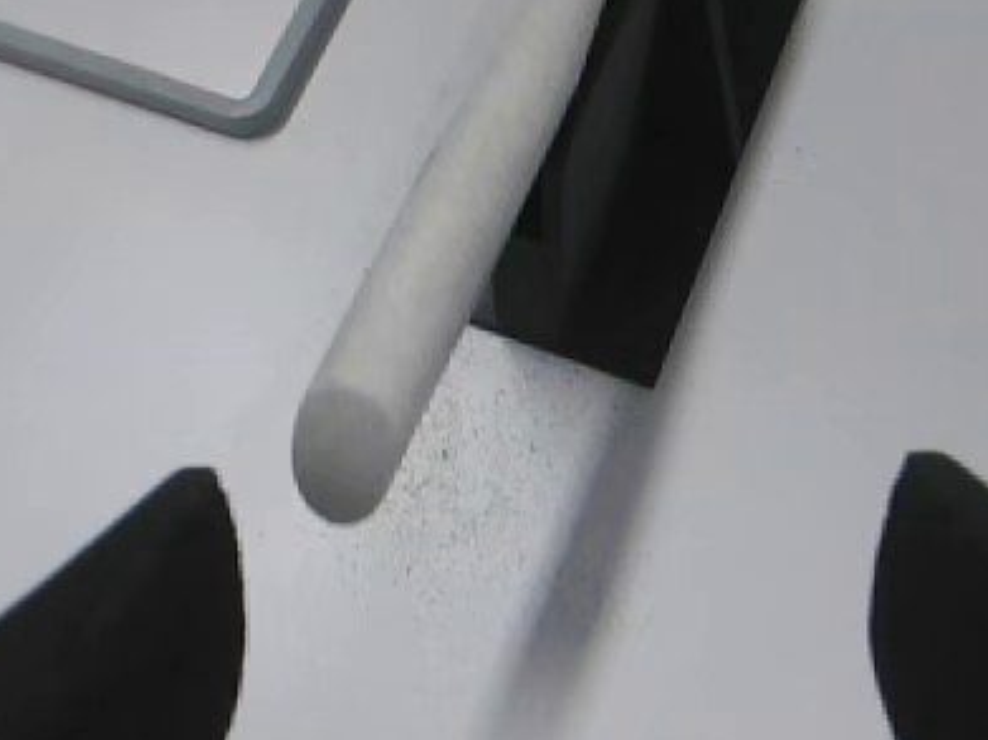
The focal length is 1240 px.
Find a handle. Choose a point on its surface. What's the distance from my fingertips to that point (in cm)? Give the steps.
Where the fingertips would meet: pixel (566, 561), depth ≈ 12.1 cm
Handle: pixel (375, 385), depth ≈ 19.9 cm
Forward = object depth - fingertip depth = 19.9 - 12.1 = 7.8 cm
Right of the fingertips ≈ -3.1 cm
Down from the fingertips ≈ -1.2 cm
Straight-line distance = √(forward² + right² + down²) = √(7.8² + (-3.1)² + (-1.2)²) = 8.5 cm
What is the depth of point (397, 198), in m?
0.379
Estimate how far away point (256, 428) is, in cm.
35.1
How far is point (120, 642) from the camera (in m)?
0.089
